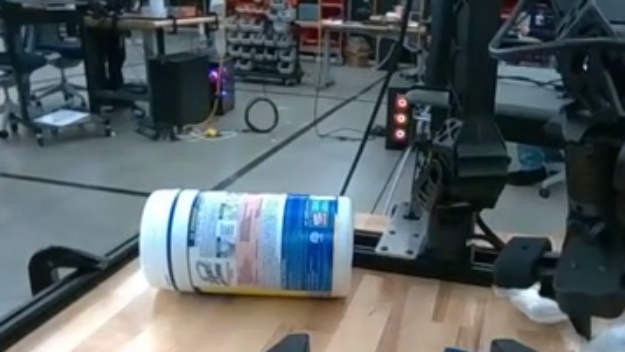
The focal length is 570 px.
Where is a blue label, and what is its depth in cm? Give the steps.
Position in the image: (307, 212)
Edge pixels: (305, 289), (311, 198)
Span in pixels = √((311 - 305)² + (289 - 198)²) = 91 px
Physical span ≈ 9.1 cm
Distance = focal length × physical span / span in pixels = 570 × 9.1 / 91 = 57.0 cm
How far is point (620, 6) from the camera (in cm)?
41.2
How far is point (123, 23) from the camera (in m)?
4.124
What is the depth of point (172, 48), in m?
4.873
